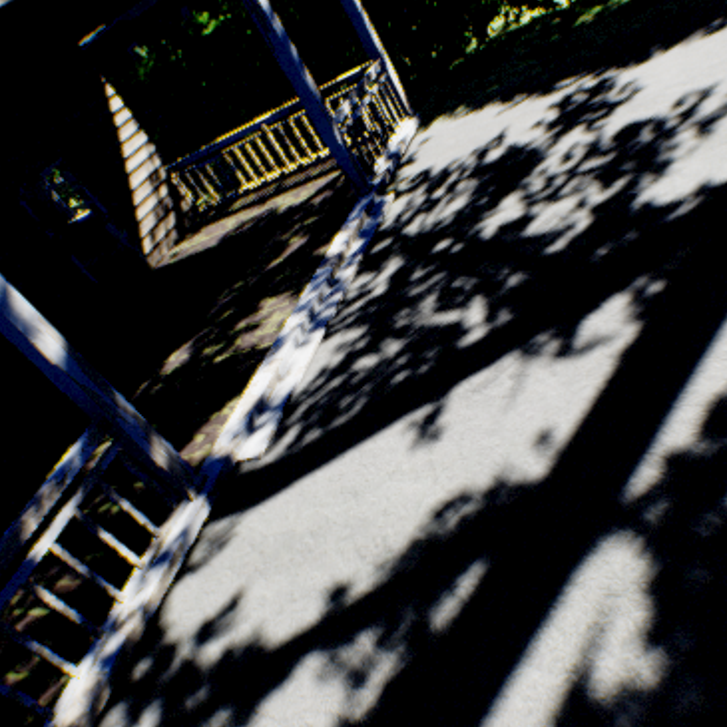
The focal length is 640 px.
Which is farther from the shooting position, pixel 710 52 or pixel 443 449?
pixel 710 52

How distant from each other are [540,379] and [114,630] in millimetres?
3410

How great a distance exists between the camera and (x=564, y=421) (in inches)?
158

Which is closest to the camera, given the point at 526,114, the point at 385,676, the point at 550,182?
the point at 385,676

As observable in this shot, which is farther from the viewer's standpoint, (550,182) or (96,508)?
(550,182)

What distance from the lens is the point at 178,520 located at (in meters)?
5.06

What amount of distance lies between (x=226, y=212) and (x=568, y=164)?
288 inches

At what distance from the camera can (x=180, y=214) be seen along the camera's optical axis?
12582 mm

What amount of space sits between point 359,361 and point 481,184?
9.79 ft

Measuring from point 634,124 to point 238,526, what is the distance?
18.4 feet

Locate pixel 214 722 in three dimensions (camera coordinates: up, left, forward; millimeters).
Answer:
(-2051, 848, 3687)

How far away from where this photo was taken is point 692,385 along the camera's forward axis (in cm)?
369

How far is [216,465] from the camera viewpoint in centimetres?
539

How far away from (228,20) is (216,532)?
12.9 m

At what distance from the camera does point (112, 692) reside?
14.1ft

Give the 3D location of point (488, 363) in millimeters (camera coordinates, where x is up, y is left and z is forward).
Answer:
(1, -967, 4839)

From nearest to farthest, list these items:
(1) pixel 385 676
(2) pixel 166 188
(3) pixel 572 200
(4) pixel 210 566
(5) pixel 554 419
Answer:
(1) pixel 385 676, (5) pixel 554 419, (4) pixel 210 566, (3) pixel 572 200, (2) pixel 166 188

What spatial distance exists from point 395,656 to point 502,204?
16.0 ft

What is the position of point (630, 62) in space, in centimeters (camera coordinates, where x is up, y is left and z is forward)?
(379, -338, 790)

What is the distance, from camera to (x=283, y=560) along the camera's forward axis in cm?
439

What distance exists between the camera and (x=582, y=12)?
10.6 metres

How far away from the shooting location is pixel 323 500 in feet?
15.2

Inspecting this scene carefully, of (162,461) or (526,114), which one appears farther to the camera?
(526,114)
